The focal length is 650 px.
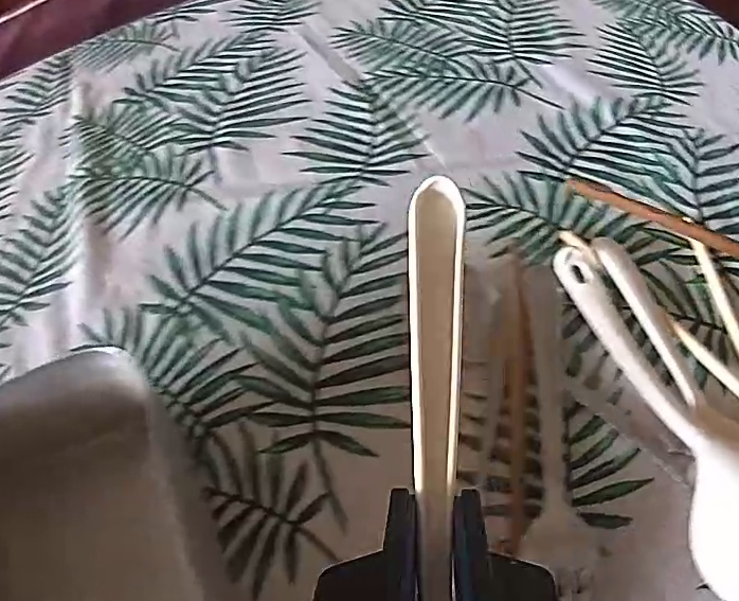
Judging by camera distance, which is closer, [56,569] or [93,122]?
[56,569]

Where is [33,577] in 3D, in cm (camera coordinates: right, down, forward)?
(-13.9, 10.7, 22.1)

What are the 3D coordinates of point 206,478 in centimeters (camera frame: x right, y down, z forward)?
(-6.5, 6.9, 24.5)

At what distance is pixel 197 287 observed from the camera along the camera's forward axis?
0.309 meters

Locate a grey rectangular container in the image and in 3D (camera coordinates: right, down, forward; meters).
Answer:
(14, 476), at (-0.156, 0.072, 0.245)

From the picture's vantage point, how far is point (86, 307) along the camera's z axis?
1.016ft

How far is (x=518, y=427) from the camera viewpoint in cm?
23.9

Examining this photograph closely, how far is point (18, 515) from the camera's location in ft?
0.779

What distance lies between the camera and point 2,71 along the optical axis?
76.5 centimetres

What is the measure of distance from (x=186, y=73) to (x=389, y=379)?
30.3 centimetres

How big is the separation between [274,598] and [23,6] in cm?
108.5

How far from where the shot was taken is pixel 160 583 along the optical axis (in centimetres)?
21.7

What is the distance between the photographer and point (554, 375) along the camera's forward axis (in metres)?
0.252

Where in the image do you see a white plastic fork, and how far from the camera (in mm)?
[434,317], 135 mm

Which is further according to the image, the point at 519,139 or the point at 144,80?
the point at 144,80

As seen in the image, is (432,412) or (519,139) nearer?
(432,412)

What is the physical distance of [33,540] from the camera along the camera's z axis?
0.231m

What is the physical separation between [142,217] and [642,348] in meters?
0.266

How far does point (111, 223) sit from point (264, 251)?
10.2cm
